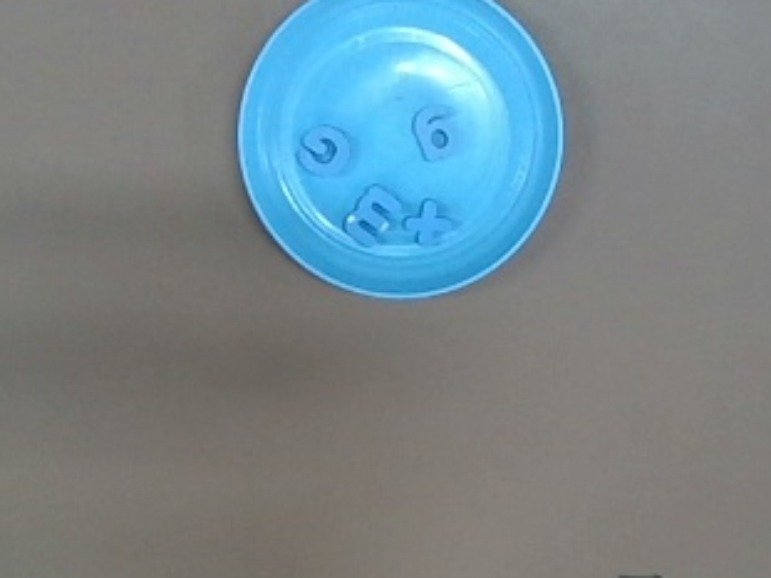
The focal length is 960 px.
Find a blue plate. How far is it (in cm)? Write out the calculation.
Position in the image: (400, 120)
Edges: (239, 135), (561, 135)
Apparent size = 561 - 239 = 322 px
Physical size ≈ 19.7 cm
Distance from the camera = focal length * physical size / apparent size = 960 * 19.7 / 322 = 58.7 cm
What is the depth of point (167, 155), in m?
0.613
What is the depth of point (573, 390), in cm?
63.4
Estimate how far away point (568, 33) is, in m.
0.592
